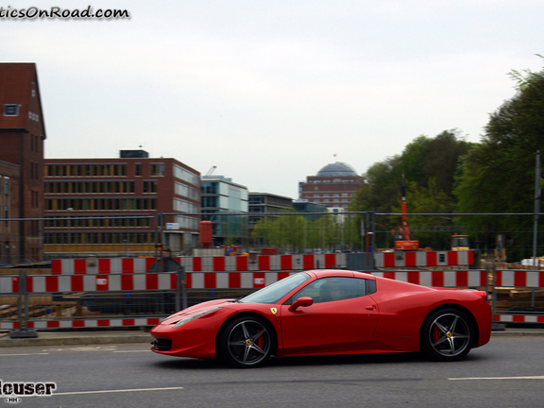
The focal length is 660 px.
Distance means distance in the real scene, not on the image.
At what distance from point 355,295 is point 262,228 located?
212 inches

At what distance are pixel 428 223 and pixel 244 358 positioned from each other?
6.78m

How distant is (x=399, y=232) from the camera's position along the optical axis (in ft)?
42.0

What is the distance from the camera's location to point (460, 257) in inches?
501

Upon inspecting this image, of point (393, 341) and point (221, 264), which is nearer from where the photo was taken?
point (393, 341)

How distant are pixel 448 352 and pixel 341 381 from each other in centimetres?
184

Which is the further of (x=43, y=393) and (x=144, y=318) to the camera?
(x=144, y=318)

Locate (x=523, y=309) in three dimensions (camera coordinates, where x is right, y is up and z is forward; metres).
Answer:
(4.67, -1.95, 12.29)

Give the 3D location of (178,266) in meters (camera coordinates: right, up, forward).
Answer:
(-1.75, -1.17, 12.34)

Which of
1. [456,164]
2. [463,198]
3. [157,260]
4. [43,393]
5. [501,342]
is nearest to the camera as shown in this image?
[43,393]

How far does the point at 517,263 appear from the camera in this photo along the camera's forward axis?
1380 centimetres

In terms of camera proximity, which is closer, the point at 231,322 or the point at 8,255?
the point at 231,322

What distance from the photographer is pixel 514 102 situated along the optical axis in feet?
147

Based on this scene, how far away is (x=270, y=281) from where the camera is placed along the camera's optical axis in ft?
38.3

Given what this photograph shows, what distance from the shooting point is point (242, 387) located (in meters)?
6.67

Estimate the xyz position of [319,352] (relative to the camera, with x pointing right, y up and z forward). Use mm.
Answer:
(568, -1773, 7884)

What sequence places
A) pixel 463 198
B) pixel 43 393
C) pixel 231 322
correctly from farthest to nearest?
pixel 463 198 > pixel 231 322 > pixel 43 393

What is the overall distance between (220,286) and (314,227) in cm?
266

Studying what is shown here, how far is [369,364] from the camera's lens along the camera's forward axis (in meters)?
8.07

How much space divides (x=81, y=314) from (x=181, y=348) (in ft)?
15.6

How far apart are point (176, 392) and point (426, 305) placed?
3.30 meters

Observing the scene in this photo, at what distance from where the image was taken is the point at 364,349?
26.1ft

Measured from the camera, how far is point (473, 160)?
46.1 m
